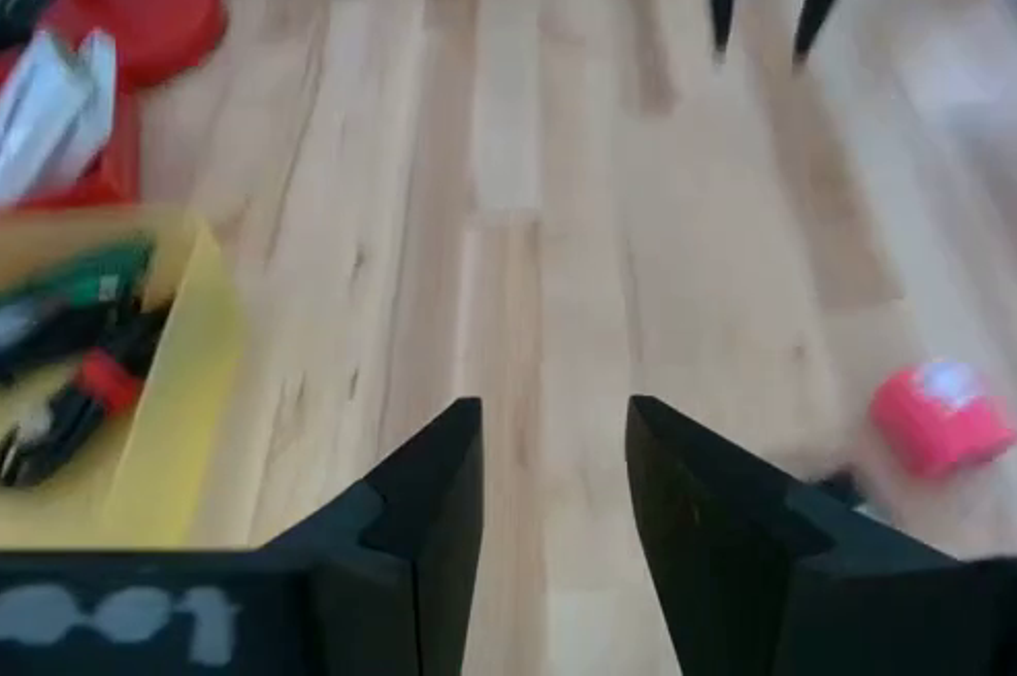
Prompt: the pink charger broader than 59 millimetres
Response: No.

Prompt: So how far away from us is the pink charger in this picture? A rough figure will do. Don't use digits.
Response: Two hundred sixty millimetres.

